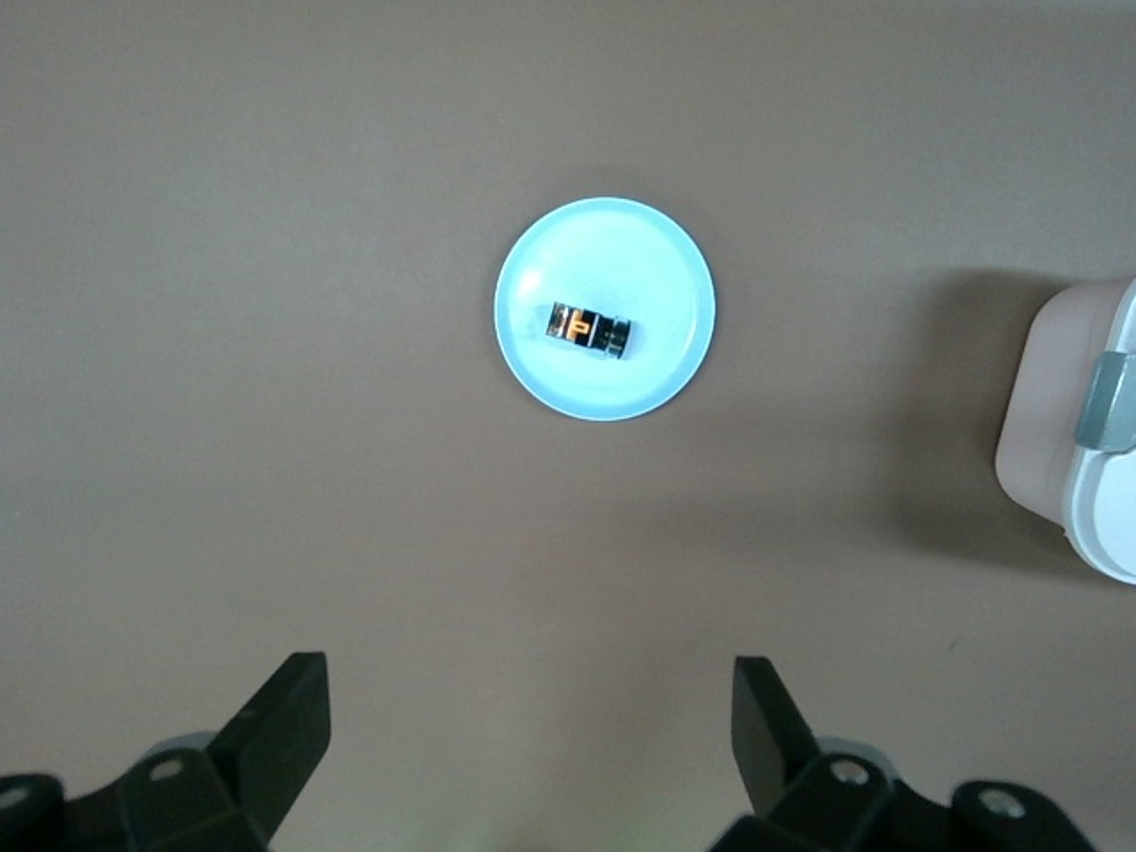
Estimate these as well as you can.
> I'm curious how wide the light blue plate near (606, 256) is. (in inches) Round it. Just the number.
7
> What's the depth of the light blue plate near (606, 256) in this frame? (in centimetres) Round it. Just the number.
58
